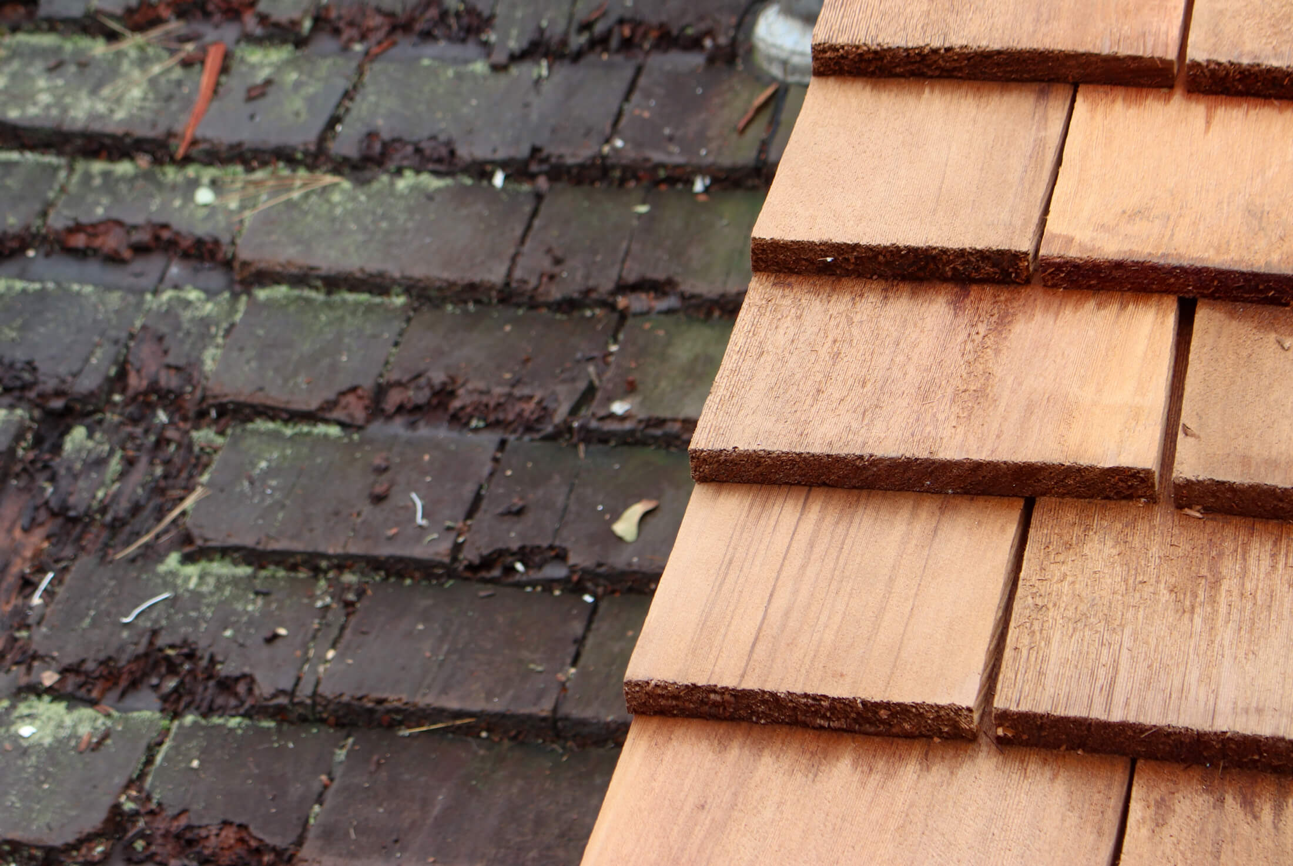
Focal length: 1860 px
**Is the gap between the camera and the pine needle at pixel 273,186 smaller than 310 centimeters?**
Yes.

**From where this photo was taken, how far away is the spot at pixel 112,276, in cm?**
Roughly 125.6 centimeters.

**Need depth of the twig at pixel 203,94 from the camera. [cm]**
Roughly 130.8 centimeters.

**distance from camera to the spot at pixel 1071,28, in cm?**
Roughly 89.2 centimeters.

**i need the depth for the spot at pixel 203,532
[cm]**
Roughly 114.9 centimeters.

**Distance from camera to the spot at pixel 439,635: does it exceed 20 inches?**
Yes.

